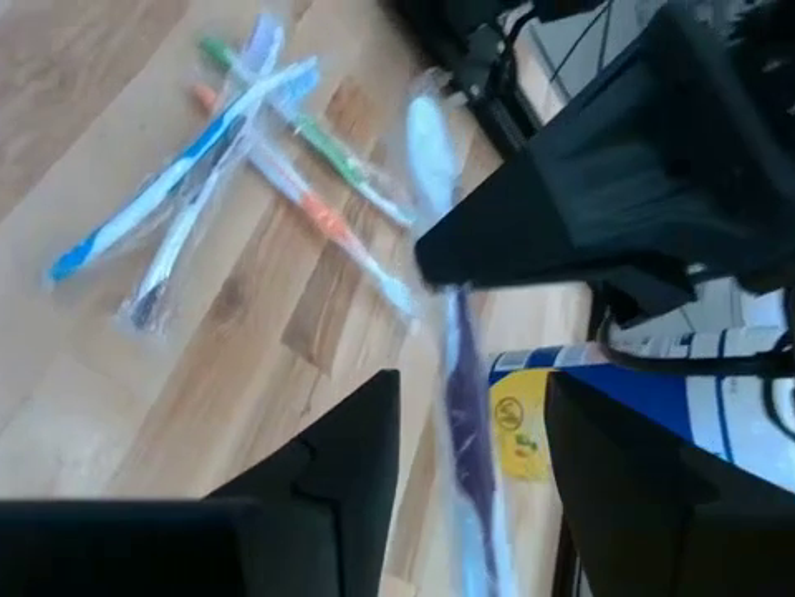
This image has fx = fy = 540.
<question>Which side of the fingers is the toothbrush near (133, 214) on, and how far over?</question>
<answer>5.3 in to the left</answer>
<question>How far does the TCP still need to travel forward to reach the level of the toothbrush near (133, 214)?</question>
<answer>~5.3 in</answer>
